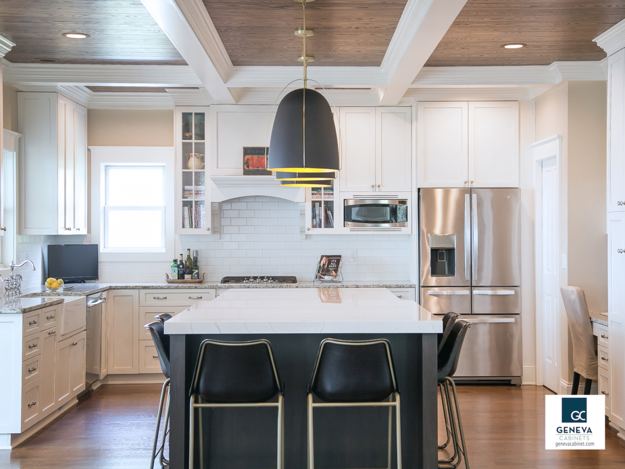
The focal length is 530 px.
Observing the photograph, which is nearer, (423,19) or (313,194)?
(423,19)

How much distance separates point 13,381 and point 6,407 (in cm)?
17

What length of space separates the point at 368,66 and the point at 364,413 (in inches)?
114

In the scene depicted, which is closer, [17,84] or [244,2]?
[244,2]

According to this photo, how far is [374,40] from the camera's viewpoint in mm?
3869

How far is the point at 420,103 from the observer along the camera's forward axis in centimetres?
521

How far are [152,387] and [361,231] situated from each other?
8.30ft

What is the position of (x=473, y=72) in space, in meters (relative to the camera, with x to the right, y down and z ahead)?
(1.42, -1.42, 4.65)

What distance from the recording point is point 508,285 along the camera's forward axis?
5102mm

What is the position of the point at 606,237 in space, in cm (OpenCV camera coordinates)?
(251, 2, 454)

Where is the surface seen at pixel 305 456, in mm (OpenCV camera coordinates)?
(-38, 1243, 2967)

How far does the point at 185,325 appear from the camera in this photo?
102 inches

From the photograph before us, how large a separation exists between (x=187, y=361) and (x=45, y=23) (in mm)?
2529

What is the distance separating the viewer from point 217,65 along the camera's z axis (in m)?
4.09

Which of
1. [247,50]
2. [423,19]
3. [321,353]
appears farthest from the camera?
[247,50]

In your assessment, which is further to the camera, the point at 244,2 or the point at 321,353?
the point at 244,2

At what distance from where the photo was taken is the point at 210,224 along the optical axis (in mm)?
5359

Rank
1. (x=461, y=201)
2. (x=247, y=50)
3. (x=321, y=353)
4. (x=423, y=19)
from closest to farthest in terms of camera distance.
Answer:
1. (x=321, y=353)
2. (x=423, y=19)
3. (x=247, y=50)
4. (x=461, y=201)

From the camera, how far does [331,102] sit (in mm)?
5324

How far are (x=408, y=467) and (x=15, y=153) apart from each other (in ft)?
14.0

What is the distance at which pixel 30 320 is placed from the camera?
364 centimetres

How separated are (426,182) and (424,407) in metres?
2.90

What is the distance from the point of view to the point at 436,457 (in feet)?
8.77
